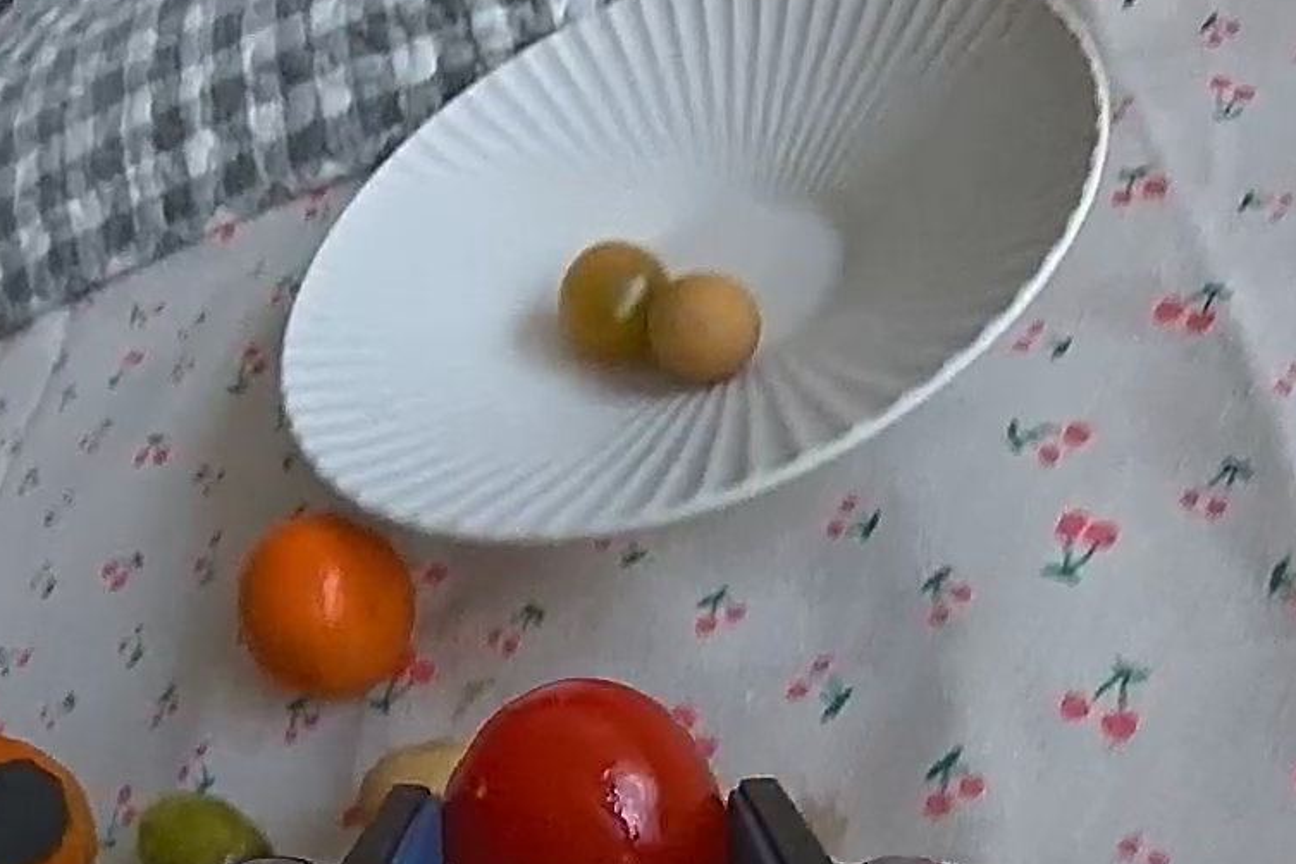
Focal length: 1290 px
1. If this photo were rotated 180 degrees, which would then sit nearer the bottom edge, the orange fruit at (322, 584) or the red tomato at (580, 808)?
the orange fruit
2. Which is nearer to bumping into the bottom border of the picture: the orange fruit at (322, 584) or the red tomato at (580, 808)?
the red tomato
3. Which of the red tomato at (580, 808) or the orange fruit at (322, 584) would come nearer the other if slid rightward in the camera's view?
the orange fruit
4. Would sliding the orange fruit at (322, 584) a little rightward in the image bring it nearer to the red tomato at (580, 808)?
yes
5. If you pull the white ribbed bowl at (866, 133) toward the centre of the photo, on which side of it are you, right or left?
left
6. Does the orange fruit at (322, 584) fall short of being as close to the camera as the red tomato at (580, 808)?
yes
